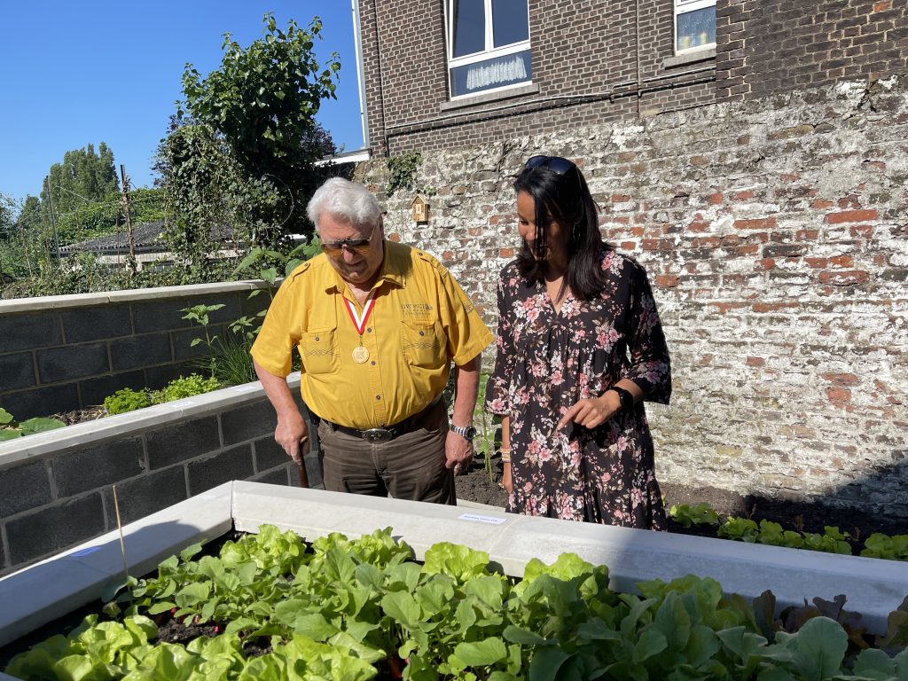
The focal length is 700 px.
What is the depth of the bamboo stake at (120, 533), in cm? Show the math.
Endpoints: (113, 485), (127, 580)
True size ~ 25.0 cm
Size in pixels = sqrt((127 - 113)**2 + (580 - 485)**2) = 96 px
Depth = focal length * true size / size in pixels = 700 * 25.0 / 96 = 182.3 cm
